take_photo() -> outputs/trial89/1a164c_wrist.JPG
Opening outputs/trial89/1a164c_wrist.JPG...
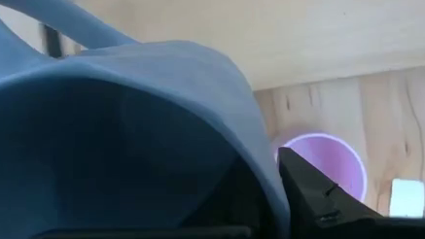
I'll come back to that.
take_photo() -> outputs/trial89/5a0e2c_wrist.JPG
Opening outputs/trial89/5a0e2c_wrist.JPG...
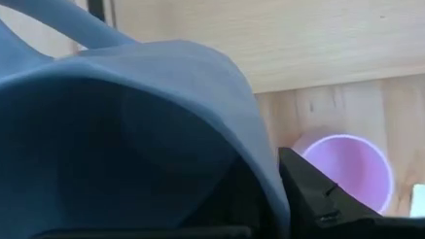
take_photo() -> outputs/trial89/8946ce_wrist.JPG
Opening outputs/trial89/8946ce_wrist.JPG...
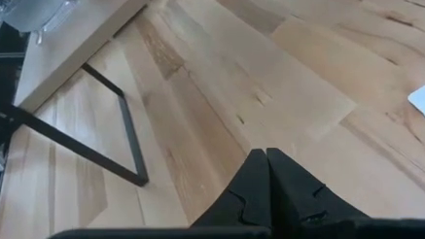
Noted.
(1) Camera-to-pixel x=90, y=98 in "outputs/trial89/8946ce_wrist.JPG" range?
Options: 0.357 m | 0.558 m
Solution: 0.558 m
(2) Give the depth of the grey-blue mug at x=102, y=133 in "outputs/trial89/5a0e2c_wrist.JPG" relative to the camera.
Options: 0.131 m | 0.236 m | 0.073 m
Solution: 0.131 m
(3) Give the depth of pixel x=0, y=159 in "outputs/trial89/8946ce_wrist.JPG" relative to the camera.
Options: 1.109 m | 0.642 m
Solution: 0.642 m
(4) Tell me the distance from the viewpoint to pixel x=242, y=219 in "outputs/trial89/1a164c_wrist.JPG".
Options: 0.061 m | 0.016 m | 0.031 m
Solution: 0.061 m
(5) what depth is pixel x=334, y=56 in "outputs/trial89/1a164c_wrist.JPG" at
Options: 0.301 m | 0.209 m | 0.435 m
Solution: 0.209 m
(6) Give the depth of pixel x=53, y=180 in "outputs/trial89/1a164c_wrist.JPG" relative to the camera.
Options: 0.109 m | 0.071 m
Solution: 0.109 m
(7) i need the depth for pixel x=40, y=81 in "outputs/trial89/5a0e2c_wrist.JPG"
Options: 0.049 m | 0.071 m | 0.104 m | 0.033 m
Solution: 0.071 m
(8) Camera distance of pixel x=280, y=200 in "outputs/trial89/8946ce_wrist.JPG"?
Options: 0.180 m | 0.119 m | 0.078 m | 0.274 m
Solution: 0.078 m
